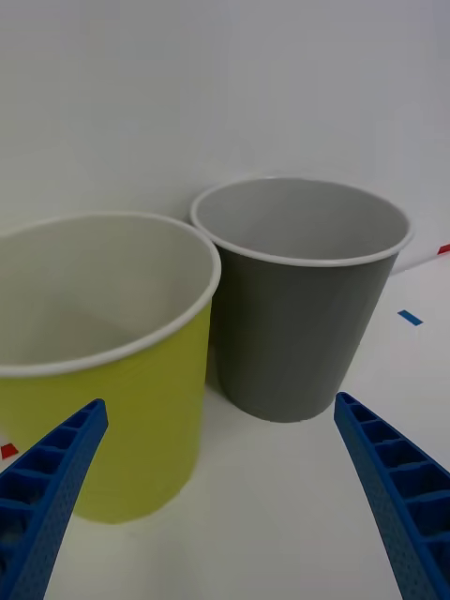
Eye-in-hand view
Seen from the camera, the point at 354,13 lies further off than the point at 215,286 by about fifteen centimetres.
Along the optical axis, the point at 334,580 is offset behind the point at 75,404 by nine centimetres.
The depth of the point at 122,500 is thirty-one centimetres.
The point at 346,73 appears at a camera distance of forty-three centimetres.
